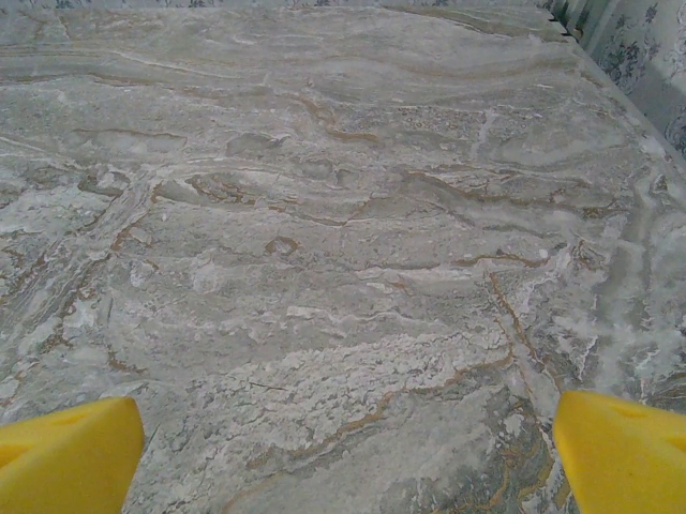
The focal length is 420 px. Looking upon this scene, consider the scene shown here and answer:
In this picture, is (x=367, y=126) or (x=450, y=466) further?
(x=367, y=126)

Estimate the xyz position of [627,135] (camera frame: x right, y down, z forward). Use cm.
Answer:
(17.9, -7.7, 26.2)

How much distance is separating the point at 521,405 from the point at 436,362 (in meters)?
0.03

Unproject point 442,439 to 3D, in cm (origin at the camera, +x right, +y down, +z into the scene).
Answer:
(3.4, 6.4, 14.6)

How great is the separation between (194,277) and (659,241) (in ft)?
0.74

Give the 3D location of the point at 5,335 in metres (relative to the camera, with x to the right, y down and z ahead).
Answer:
(-0.134, 0.031, 0.164)

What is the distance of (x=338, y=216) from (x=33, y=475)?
0.16 m

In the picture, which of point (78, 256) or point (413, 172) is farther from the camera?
point (413, 172)

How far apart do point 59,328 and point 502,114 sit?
27.0cm

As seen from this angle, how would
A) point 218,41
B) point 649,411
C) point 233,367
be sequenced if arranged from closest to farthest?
point 649,411
point 233,367
point 218,41

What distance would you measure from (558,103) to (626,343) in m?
0.18

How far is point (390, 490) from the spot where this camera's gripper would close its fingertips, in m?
0.06

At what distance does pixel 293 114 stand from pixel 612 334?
208 millimetres

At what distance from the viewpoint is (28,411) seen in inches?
5.77

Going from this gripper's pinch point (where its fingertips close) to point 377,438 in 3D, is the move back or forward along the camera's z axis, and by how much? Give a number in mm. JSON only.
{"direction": "forward", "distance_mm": 52}

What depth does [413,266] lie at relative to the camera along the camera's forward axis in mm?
192

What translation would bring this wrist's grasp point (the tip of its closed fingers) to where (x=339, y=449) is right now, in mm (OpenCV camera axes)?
(-3, 30, 50)

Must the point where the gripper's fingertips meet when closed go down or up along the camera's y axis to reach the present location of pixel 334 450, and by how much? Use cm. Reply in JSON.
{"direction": "down", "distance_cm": 3.1}

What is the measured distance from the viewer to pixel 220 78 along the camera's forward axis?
28.4cm

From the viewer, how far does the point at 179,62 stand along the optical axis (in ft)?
0.97

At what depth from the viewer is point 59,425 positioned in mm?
76

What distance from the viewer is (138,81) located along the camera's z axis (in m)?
0.28

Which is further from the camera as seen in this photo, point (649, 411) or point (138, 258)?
point (138, 258)

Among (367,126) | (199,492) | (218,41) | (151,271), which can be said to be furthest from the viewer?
(218,41)

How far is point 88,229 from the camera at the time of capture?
19.8 cm

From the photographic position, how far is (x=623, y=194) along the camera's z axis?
0.748 ft

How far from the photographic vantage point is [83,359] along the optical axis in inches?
6.26
